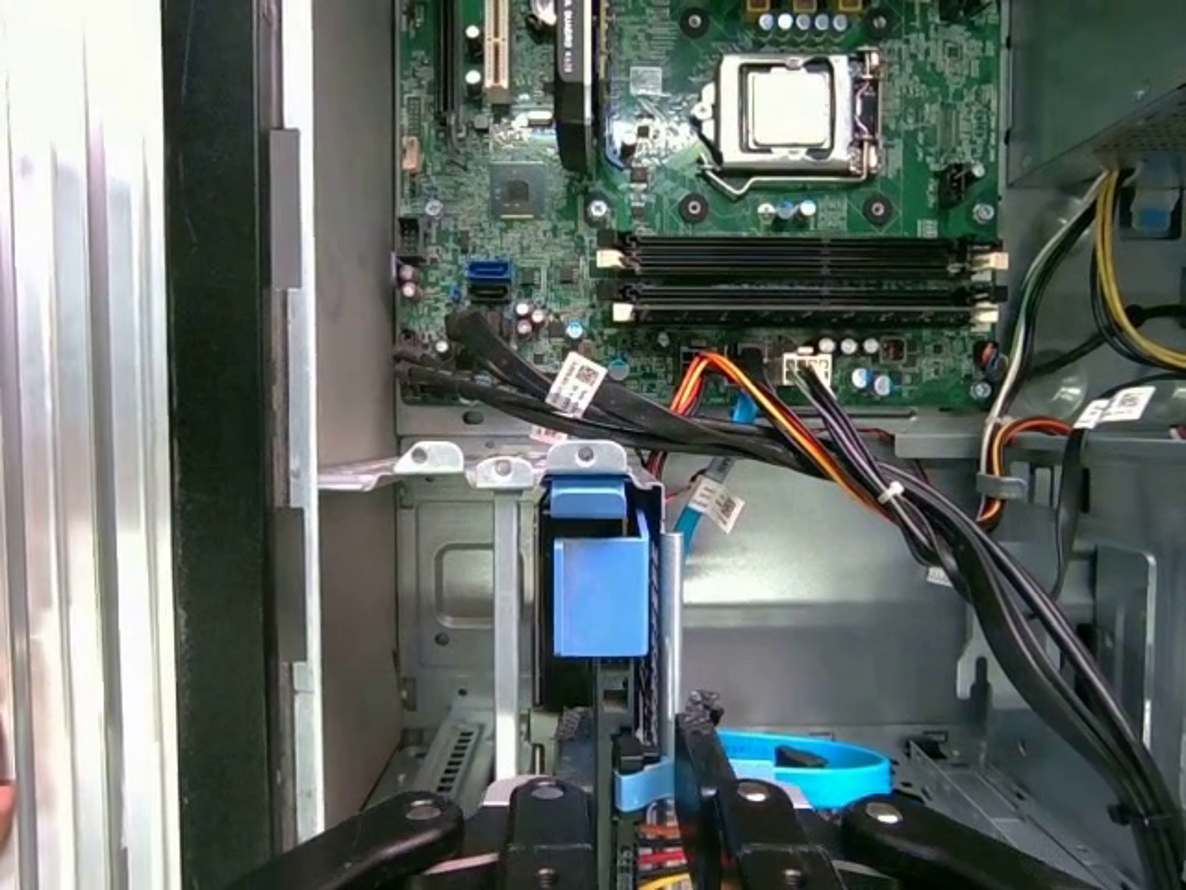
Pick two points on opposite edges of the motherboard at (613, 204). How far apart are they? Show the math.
Real size: about 24.4 cm
Endpoints: (399, 204), (996, 204)
Size in the image = 996 - 399 = 597 px
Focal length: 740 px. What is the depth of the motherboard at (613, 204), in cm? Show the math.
Distance = focal length * real size / size in the image = 740 * 24.4 / 597 = 30.2 cm
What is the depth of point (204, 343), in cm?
14.1
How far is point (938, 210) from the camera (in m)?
0.298
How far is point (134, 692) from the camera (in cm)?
32.3
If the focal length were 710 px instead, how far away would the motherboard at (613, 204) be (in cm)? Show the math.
Distance = focal length * real size / size in the image = 710 * 24.4 / 597 = 29.0 cm
